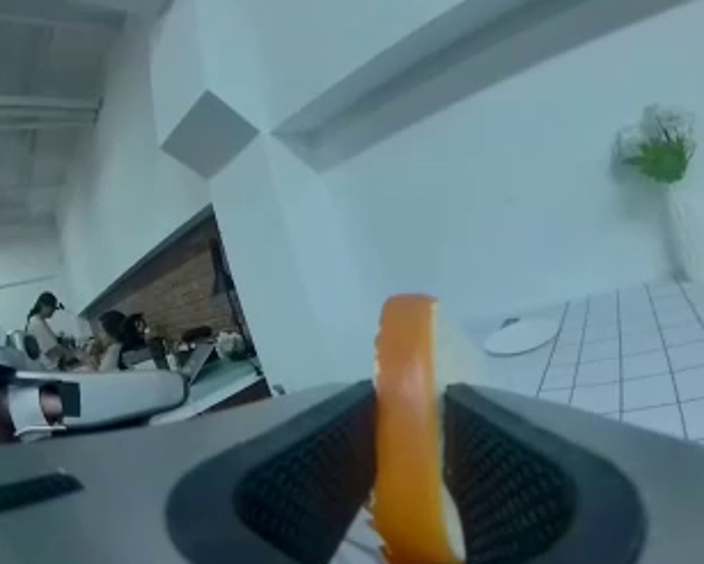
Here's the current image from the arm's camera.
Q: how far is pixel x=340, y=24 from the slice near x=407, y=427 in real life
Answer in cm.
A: Best guess: 88.9cm.
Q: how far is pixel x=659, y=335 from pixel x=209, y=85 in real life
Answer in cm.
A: Best guess: 113.9cm.
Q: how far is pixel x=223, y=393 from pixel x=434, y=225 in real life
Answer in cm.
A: Best guess: 88.0cm.
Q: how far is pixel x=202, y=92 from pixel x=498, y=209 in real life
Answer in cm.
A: Best guess: 84.2cm.
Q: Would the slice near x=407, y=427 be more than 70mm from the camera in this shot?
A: yep
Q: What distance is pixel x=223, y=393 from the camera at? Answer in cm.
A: Estimated at 116.6cm.
